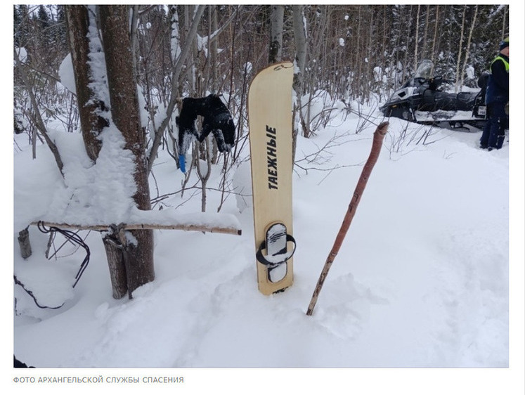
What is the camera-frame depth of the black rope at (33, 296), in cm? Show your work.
Edges: (13, 278), (63, 306)
Real size across the view ≈ 30.8 cm
Size in pixels = √((63 − 13)² + (306 − 278)²) = 57 px
Focal length ≈ 310 px
Distance = focal length × real size / size in pixels = 310 × 30.8 / 57 = 167.5 cm
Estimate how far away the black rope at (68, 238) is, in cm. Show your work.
Edges: (38, 222), (76, 286)
Real size across the view ≈ 39.9 cm
Size in pixels = √((76 − 38)² + (286 − 222)²) = 74 px
Distance = focal length × real size / size in pixels = 310 × 39.9 / 74 = 167.1 cm
